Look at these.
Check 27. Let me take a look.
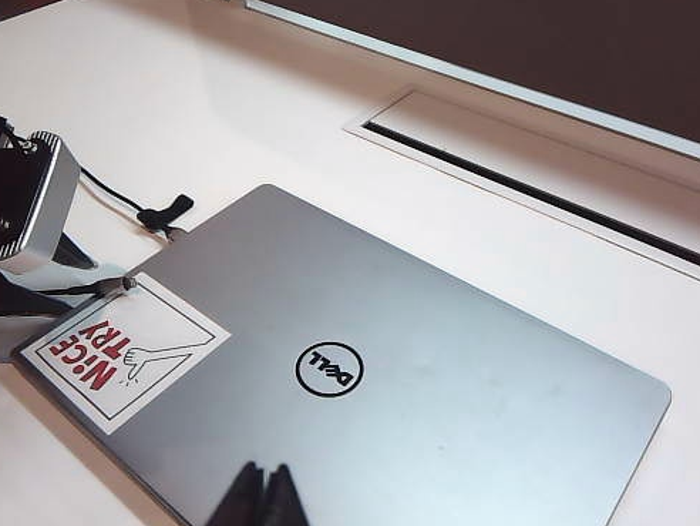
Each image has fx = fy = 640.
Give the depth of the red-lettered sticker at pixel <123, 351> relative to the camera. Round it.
40 centimeters

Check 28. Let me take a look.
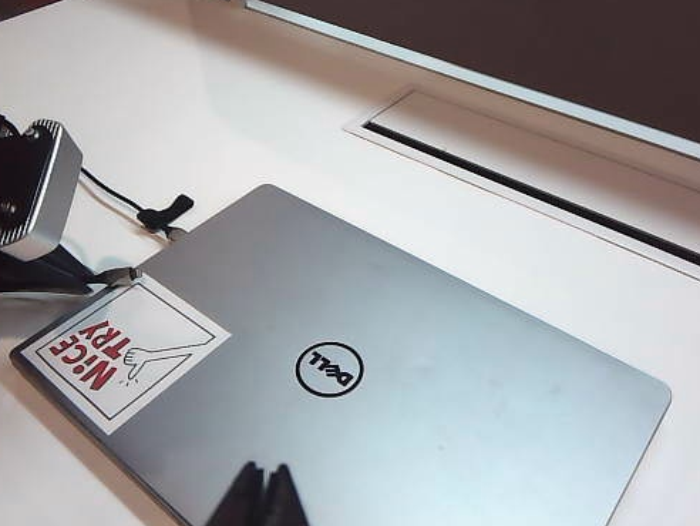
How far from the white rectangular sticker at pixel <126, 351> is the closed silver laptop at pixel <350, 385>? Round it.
14 centimeters

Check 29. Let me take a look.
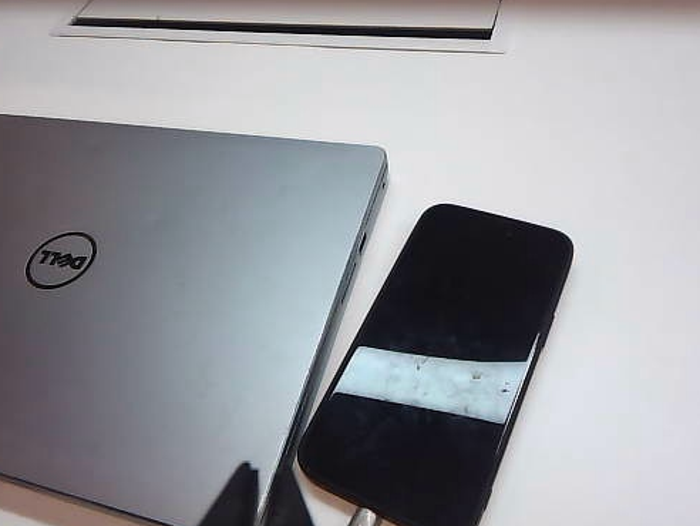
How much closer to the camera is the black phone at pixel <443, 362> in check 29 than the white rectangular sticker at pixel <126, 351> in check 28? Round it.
10 centimeters

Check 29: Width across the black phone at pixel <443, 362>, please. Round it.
8 centimeters

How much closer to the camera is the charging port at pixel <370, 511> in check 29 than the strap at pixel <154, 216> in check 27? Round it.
24 centimeters

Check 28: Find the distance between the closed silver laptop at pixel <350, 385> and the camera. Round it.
37 centimeters

